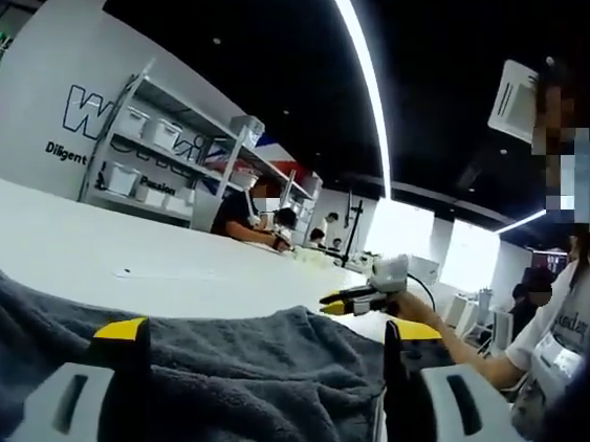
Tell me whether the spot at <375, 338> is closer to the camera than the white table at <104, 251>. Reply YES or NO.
NO.
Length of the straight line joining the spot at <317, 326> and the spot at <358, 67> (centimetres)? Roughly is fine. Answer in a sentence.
The distance is about 259 cm.
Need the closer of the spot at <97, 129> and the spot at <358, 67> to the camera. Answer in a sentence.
It looks like the spot at <97, 129> is nearer.
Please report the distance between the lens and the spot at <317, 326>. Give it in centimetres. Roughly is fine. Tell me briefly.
Around 34 cm.
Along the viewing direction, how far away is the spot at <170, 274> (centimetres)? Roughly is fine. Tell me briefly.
38 cm or so.
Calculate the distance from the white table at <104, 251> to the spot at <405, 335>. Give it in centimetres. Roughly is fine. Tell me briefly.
About 48 cm apart.
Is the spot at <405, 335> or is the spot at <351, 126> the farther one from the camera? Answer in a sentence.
I think the spot at <351, 126>.
